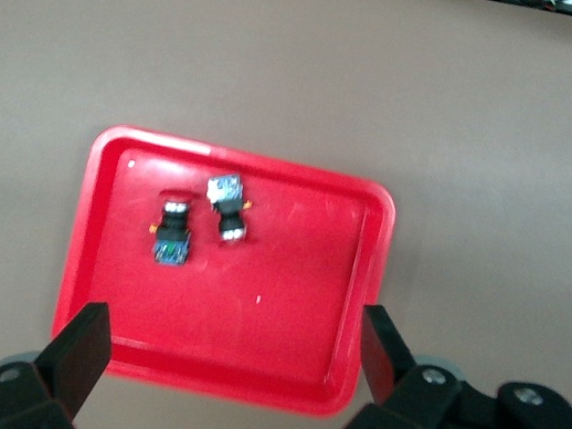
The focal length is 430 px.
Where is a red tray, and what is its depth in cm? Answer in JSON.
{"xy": [253, 323], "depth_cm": 48.5}
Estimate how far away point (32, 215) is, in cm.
47.3
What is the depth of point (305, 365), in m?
0.49
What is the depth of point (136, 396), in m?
0.48
